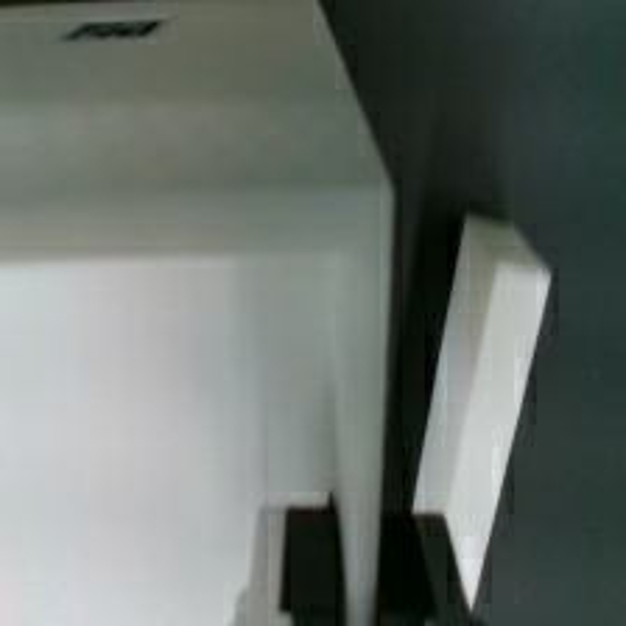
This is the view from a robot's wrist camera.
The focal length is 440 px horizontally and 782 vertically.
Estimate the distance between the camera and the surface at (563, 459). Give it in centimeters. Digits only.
21.9
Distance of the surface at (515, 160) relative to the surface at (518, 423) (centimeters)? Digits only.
7.4
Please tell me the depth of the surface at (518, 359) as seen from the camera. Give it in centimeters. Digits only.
17.0
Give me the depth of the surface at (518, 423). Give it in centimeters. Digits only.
21.2
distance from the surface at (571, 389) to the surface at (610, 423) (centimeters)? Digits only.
2.6
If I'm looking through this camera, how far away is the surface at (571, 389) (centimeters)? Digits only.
20.9
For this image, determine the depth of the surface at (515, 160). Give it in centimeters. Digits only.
17.9
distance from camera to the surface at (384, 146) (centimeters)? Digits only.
17.3
